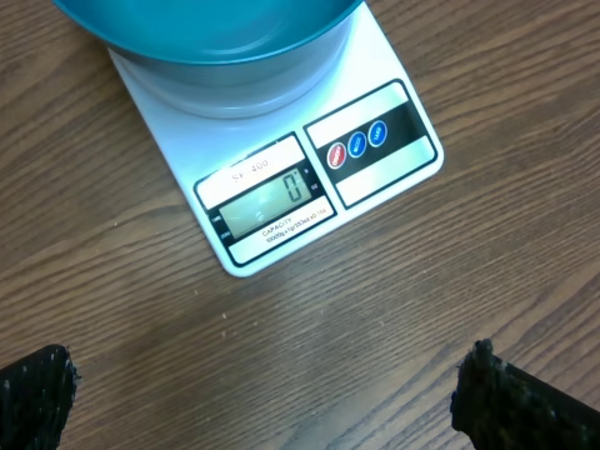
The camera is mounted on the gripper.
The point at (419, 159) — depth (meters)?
0.251 m, roughly.

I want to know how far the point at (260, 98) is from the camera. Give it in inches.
I'd estimate 8.7 in.

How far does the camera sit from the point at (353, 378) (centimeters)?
Maybe 25.1 cm.

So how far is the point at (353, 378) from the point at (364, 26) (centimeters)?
Approximately 21.4 cm.

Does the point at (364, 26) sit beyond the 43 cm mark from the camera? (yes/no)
no

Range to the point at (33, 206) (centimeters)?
The point at (33, 206) sits about 23.6 cm away.

